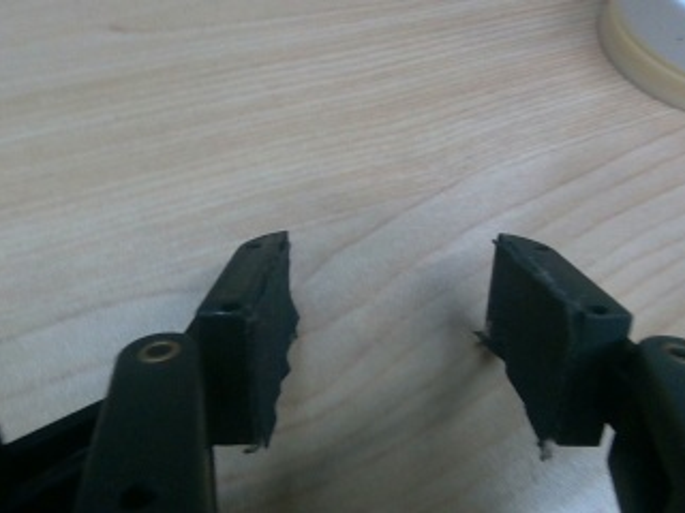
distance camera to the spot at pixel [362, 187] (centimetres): 12.9
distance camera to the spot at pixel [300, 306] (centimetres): 11.1
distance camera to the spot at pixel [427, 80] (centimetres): 15.0
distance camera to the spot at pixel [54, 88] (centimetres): 14.1
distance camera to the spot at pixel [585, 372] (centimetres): 6.8
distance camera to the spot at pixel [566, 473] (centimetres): 9.6
